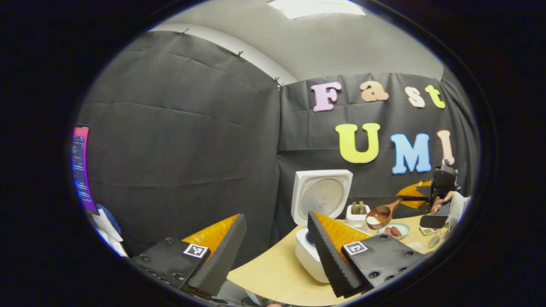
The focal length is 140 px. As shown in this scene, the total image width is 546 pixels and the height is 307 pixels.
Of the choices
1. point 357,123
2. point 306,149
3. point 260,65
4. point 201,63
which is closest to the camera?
point 201,63

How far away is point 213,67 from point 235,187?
3.232 feet

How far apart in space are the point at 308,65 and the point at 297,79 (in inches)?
28.54

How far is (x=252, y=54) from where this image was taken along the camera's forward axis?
1940mm

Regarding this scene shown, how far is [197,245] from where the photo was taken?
67 millimetres

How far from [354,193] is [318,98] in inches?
39.39

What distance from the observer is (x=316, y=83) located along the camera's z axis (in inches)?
46.77

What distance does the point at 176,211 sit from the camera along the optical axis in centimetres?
51.8

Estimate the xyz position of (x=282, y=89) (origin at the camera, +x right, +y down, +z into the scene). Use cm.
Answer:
(10.7, -88.4, 143.4)

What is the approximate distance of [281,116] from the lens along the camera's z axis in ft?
4.545

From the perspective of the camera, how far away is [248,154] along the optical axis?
99.5 cm

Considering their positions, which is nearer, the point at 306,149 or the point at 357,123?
the point at 357,123

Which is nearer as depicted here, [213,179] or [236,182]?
[213,179]

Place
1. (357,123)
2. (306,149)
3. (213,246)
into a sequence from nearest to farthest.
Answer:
(213,246), (357,123), (306,149)

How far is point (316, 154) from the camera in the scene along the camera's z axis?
108.1 centimetres

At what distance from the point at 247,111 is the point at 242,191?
0.682 m

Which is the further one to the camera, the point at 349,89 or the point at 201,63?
the point at 349,89

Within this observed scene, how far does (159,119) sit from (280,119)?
1.130 meters

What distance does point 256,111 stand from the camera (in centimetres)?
108.4

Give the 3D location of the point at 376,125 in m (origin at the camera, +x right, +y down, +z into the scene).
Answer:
(0.777, -0.256, 0.797)

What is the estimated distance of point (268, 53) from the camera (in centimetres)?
224.0

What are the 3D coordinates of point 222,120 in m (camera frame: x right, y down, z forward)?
(-0.330, -0.261, 0.808)

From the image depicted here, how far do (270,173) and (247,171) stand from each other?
0.917 ft
